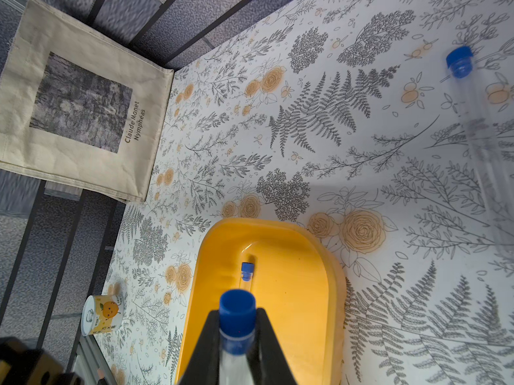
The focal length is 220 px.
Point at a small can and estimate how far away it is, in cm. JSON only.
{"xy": [103, 308], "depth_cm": 47.1}
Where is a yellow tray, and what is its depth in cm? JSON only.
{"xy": [299, 285], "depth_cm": 23.8}
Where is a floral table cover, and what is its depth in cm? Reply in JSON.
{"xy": [312, 133], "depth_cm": 27.5}
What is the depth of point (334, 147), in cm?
25.2
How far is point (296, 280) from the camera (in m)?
0.241
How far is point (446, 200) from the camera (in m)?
0.178
